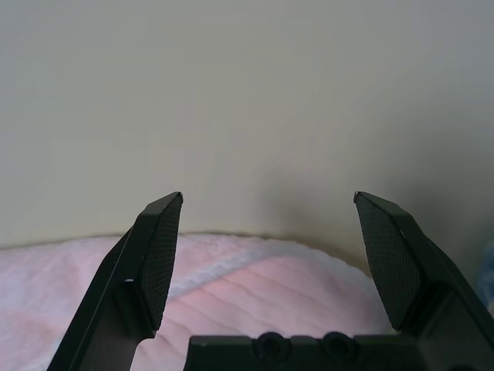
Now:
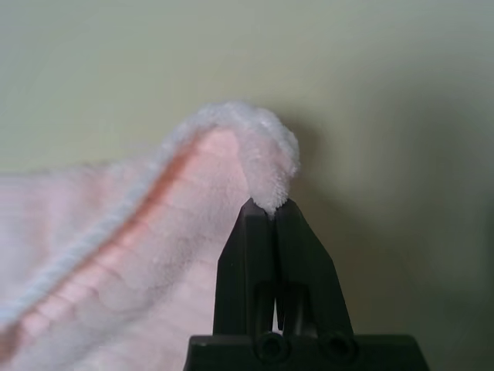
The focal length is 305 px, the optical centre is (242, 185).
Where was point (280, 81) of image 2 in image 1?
[291, 165]
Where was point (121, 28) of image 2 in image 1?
[179, 128]
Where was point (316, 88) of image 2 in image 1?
[317, 171]
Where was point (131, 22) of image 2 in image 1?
[186, 123]
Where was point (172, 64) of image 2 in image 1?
[213, 152]
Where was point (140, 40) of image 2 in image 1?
[191, 136]
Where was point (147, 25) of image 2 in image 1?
[197, 126]
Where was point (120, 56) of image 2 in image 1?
[177, 146]
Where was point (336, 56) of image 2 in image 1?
[331, 148]
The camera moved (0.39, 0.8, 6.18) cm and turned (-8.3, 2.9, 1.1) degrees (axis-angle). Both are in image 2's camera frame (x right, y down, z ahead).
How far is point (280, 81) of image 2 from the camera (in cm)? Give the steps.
Match in image 1: (291, 165)
Lens distortion: small
With the camera's turn undone = (291, 165) rotated by (8.3, -2.9, -1.1) degrees = (275, 119)
Disparity in y = 119 - 81 = 38 px
Pixels from centre = 119 - 185 = -66 px
Depth = (focal length * move down - pixels from centre * move ahead) / disparity = (305 * 0.8 - (-66) * 6.18) / 38 = (244 - (-407.88)) / 38 = 651.88 / 38 = 17.2 cm
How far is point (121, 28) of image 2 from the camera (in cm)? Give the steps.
Match in image 1: (179, 128)
Lens distortion: small
With the camera's turn undone = (179, 128) rotated by (8.3, -2.9, -1.1) degrees = (158, 81)
Disparity in y = 81 - 28 = 53 px
Pixels from centre = 81 - 185 = -104 px
Depth = (focal length * move down - pixels from centre * move ahead) / disparity = (305 * 0.8 - (-104) * 6.18) / 53 = (244 - (-642.72)) / 53 = 886.72 / 53 = 16.7 cm
